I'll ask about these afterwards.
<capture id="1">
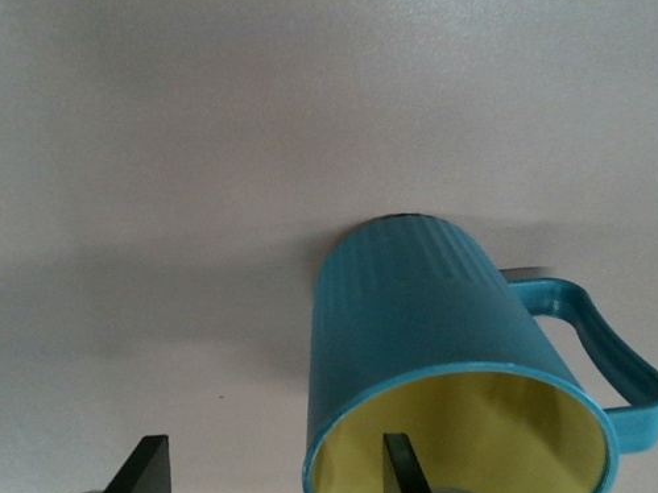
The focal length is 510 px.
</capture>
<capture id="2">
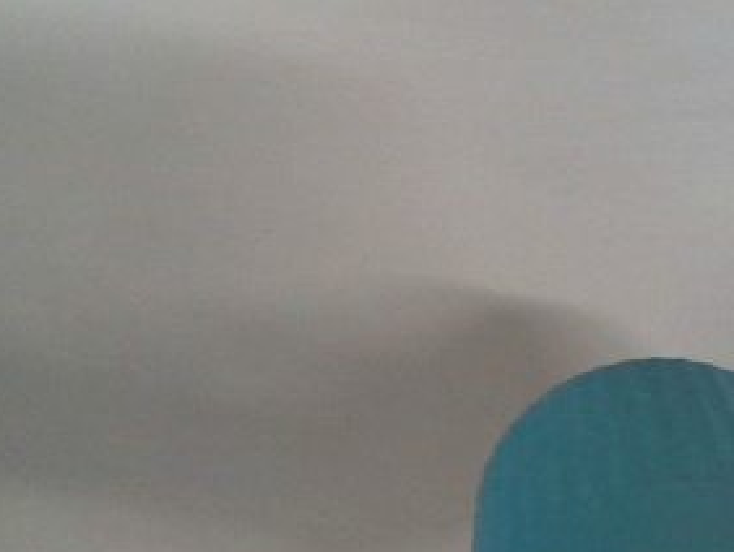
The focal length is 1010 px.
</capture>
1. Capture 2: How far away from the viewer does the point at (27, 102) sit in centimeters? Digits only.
28.8
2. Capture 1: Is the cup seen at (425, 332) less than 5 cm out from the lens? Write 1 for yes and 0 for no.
0
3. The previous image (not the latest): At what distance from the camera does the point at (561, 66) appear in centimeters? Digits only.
18.1
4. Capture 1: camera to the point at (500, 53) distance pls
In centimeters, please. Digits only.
17.9
